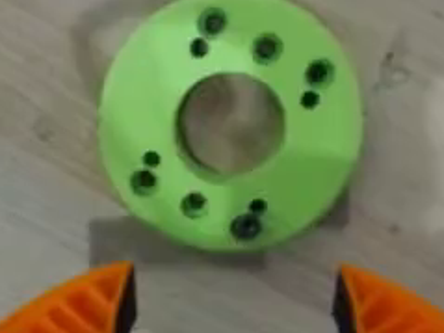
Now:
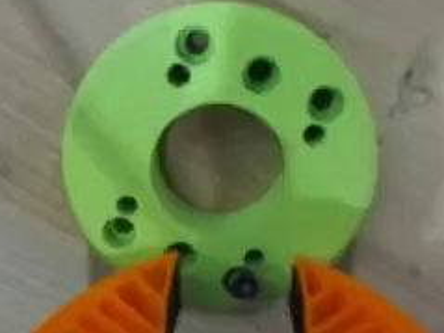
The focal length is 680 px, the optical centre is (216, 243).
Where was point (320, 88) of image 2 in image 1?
[316, 61]
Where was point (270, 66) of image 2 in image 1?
[275, 42]
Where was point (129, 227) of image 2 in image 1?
[151, 180]
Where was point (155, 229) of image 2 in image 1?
[174, 181]
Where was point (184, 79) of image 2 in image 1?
[203, 51]
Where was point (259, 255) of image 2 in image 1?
[262, 204]
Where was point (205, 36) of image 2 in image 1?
[222, 16]
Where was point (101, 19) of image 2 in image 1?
[134, 6]
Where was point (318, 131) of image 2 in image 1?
[313, 97]
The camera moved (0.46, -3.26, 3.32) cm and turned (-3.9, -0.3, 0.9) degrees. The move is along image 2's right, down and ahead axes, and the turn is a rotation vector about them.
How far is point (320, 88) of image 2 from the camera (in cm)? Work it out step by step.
Same point in image 1: (316, 61)
Lens distortion: small
Corrected for the turn = (316, 61) rotated by (3.9, 0.3, -0.9) degrees = (318, 9)
Shift in y = 9 - 88 = -79 px
Pixels from centre = 9 - 243 = -234 px
Depth = (focal length * move down - pixels from centre * move ahead) / shift = (680 * (-3.26) - (-234) * 3.32) / (-79) = (-2216.8 - (-776.88)) / (-79) = -1439.92 / (-79) = 18.2 cm
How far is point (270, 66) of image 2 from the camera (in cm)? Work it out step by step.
Same point in image 1: (275, 42)
Lens distortion: small
Corrected for the turn = (275, 42) rotated by (3.9, 0.3, -0.9) degrees = (276, -11)
Shift in y = -11 - 66 = -77 px
Pixels from centre = -11 - 243 = -254 px
Depth = (focal length * move down - pixels from centre * move ahead) / shift = (680 * (-3.26) - (-254) * 3.32) / (-77) = (-2216.8 - (-843.28)) / (-77) = -1373.52 / (-77) = 17.8 cm
